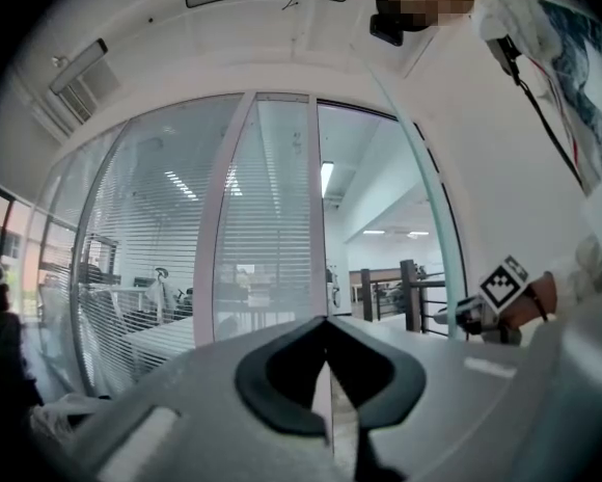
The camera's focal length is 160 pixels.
Between the spot at pixel (379, 133) and the spot at pixel (254, 280), the one more in the foreground is the spot at pixel (254, 280).
From the lens, the spot at pixel (294, 156) is about 26.8 inches away.
Measured from the camera, the closer of the spot at pixel (254, 128) and the spot at pixel (338, 235) is the spot at pixel (254, 128).
The spot at pixel (193, 243) sits 21.2 inches from the camera.
Judging by eye, the spot at pixel (273, 289) is 21.0 inches from the camera.
